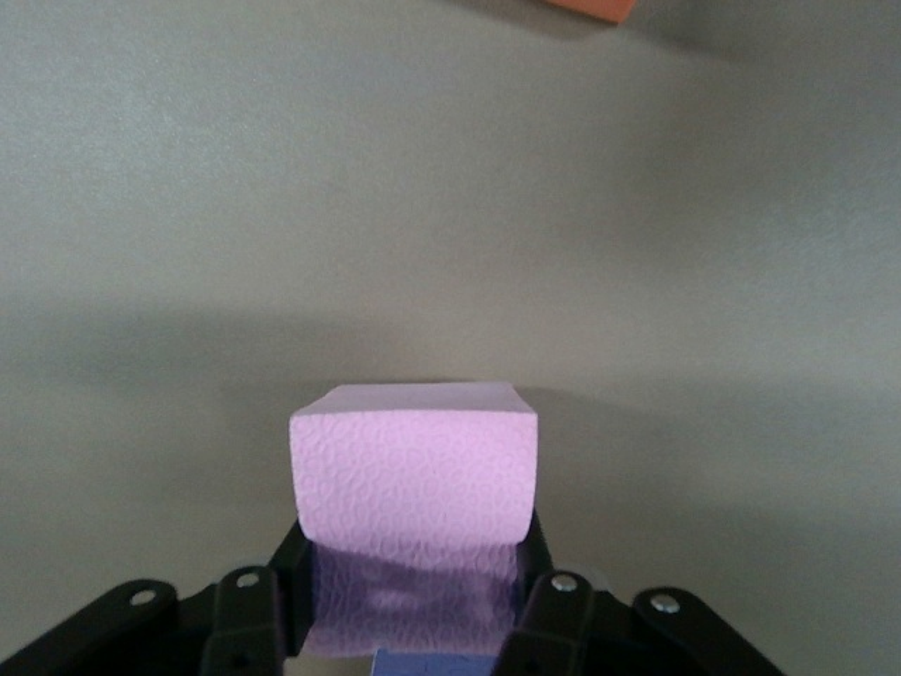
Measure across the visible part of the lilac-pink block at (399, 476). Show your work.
Actual size: about 5.7 cm
Endpoints: (294, 476), (535, 476)
Apparent size = 535 - 294 = 241 px
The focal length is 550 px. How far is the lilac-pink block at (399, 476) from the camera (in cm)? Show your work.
Distance from the camera = focal length * actual size / apparent size = 550 * 5.7 / 241 = 13.0 cm
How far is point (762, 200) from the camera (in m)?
0.21
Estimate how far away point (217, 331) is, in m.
0.22
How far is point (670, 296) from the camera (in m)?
0.21
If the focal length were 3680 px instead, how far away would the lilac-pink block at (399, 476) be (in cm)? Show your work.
Distance from the camera = focal length * actual size / apparent size = 3680 * 5.7 / 241 = 87.0 cm
